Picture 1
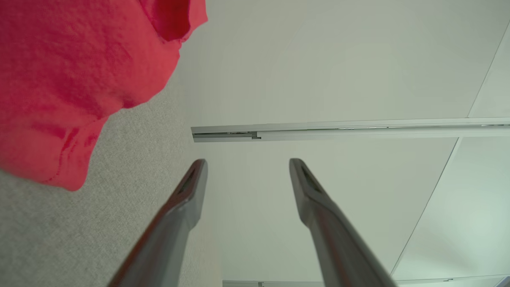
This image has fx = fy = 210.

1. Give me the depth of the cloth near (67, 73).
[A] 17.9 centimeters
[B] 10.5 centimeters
[B]
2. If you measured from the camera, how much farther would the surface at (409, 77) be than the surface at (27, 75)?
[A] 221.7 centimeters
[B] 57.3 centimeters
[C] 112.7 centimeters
[B]
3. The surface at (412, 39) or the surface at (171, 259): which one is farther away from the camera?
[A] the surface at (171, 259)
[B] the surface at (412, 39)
[B]
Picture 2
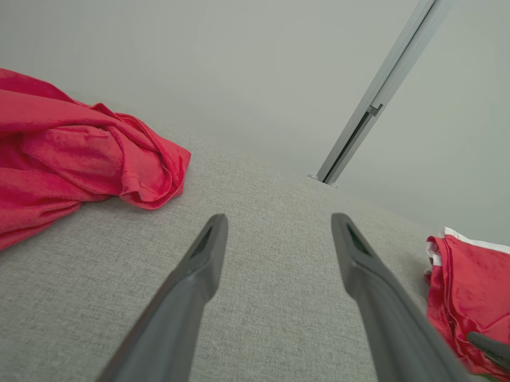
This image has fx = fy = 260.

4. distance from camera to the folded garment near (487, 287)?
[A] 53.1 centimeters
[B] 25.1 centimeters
[B]
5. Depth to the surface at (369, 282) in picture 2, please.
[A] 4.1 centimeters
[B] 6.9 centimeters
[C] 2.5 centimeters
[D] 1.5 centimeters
[B]
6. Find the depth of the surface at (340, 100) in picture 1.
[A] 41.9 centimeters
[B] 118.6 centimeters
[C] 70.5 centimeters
[C]
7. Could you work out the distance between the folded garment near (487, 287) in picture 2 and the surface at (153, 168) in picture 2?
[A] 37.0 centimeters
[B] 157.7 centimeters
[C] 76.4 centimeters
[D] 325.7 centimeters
[A]
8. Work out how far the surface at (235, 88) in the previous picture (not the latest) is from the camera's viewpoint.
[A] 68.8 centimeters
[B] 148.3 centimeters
[A]
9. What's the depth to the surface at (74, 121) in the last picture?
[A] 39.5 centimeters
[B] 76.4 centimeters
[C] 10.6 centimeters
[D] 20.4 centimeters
[D]
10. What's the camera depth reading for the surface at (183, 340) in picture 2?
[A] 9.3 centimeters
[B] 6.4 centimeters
[B]
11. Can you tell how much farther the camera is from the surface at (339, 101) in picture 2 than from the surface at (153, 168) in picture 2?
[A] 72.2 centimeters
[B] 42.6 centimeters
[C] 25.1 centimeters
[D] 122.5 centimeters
[B]
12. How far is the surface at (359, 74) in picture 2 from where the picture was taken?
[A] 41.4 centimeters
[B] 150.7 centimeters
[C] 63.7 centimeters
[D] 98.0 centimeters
[C]
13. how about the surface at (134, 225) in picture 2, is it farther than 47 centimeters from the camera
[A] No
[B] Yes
[A]
